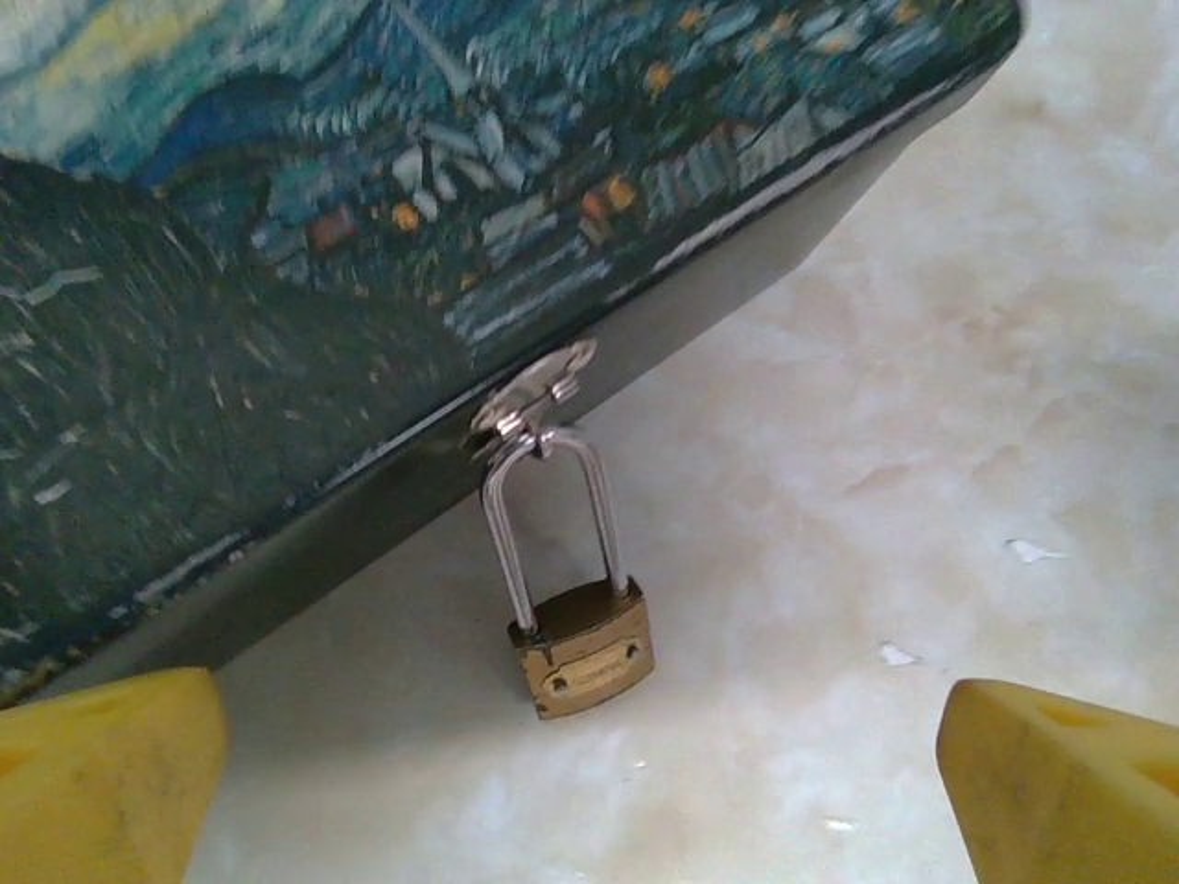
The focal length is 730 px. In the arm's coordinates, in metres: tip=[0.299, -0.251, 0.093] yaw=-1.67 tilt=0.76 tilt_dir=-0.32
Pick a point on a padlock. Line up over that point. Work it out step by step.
Padlock: pixel (584, 649)
Spot straight below the gripper: (510, 689)
Gap right in the picture ≈ 0.013 m
Gap up in the picture ≈ 0.008 m
Picture right, in the arm's axes = (cos(yaw), sin(yaw)) = (cos(-1.67), sin(-1.67)) = (-0.099, -0.995)
Picture up, in the arm's axes = (-sin(yaw), cos(yaw)) = (0.995, -0.099)
Move = gap right · picture right + gap up · picture up = 0.013 · (-0.099, -0.995) + 0.008 · (0.995, -0.099) = (0.007, -0.014) m
Goal = tip + move = (0.299, -0.251) + (0.007, -0.014) = (0.306, -0.265) m
Length of the move = √(0.007² + (-0.014)²) = 0.016 m
Lined up already (within 0.02 m)? 0.016 < 0.02, so yes
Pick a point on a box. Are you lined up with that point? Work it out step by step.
Box: pixel (277, 277)
Spot straight below the gripper: (510, 689)
Gap right in the picture ≈ -0.043 m
Gap up in the picture ≈ 0.056 m
Picture right, in the arm's axes = (cos(yaw), sin(yaw)) = (cos(-1.67), sin(-1.67)) = (-0.099, -0.995)
Picture up, in the arm's axes = (-sin(yaw), cos(yaw)) = (0.995, -0.099)
Move = gap right · picture right + gap up · picture up = -0.043 · (-0.099, -0.995) + 0.056 · (0.995, -0.099) = (0.060, 0.037) m
Goal = tip + move = (0.299, -0.251) + (0.060, 0.037) = (0.359, -0.214) m
Length of the move = √(0.060² + 0.037²) = 0.070 m
Lined up (within 0.02 m)? 0.070 ≥ 0.02, so no
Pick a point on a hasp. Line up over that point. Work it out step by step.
Hasp: pixel (535, 391)
Spot straight below the gripper: (510, 689)
Gap right in the picture ≈ -0.007 m, after correcting for the viewing angle (in raw pixels, the point is right of the landing spot)
Gap up in the picture ≈ 0.046 m
Picture right, in the arm's axes = (cos(yaw), sin(yaw)) = (cos(-1.67), sin(-1.67)) = (-0.099, -0.995)
Picture up, in the arm's axes = (-sin(yaw), cos(yaw)) = (0.995, -0.099)
Move = gap right · picture right + gap up · picture up = -0.007 · (-0.099, -0.995) + 0.046 · (0.995, -0.099) = (0.046, 0.002) m
Goal = tip + move = (0.299, -0.251) + (0.046, 0.002) = (0.345, -0.249) m
Length of the move = √(0.046² + 0.002²) = 0.046 m
Lined up already (within 0.02 m)? 0.046 ≥ 0.02, so no
